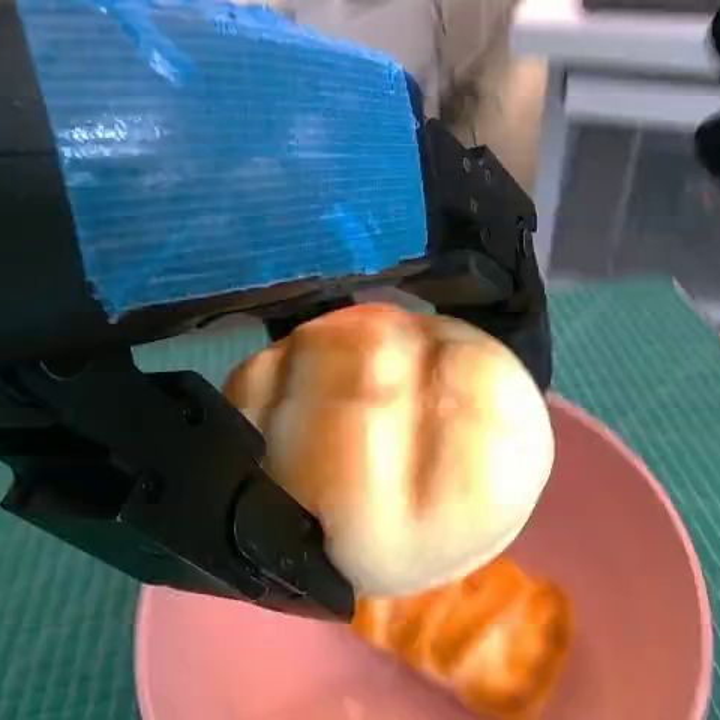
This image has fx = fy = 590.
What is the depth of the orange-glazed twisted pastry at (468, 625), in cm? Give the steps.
Physical size ≈ 5.4 cm
Edges: (436, 682), (507, 558)
Apparent size = √((507 - 436)² + (682 - 558)²) = 143 px
Distance = focal length × physical size / apparent size = 590 × 5.4 / 143 = 22.3 cm
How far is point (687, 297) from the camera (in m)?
0.459
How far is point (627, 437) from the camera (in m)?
0.363
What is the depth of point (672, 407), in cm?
37.9
